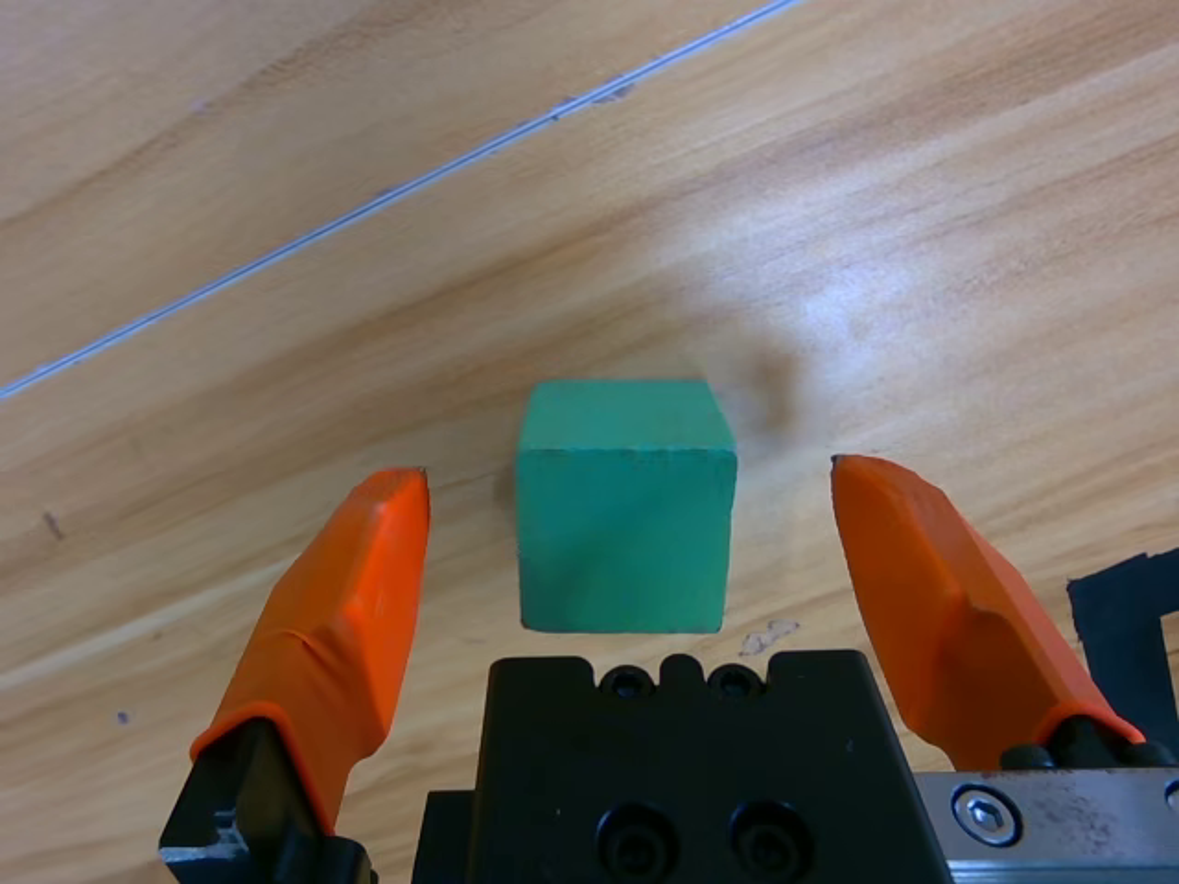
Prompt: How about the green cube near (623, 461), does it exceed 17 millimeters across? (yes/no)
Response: Yes

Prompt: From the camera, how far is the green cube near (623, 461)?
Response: 13.0 centimeters

